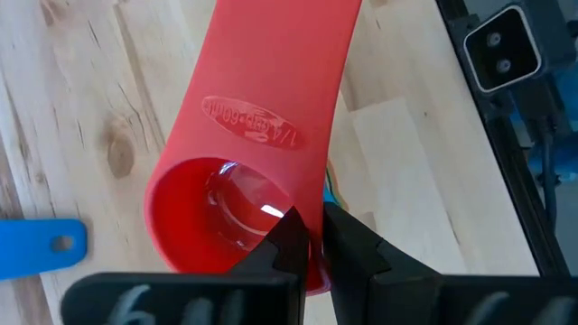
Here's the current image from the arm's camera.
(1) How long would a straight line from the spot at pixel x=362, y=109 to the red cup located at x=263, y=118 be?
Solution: Straight line: 14.0 cm.
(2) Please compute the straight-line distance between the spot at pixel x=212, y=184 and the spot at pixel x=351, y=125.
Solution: The distance is about 12.1 cm.
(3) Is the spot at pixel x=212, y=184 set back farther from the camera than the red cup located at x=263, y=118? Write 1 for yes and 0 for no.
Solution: 1
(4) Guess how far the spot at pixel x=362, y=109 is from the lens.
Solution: 20.9 cm from the camera.
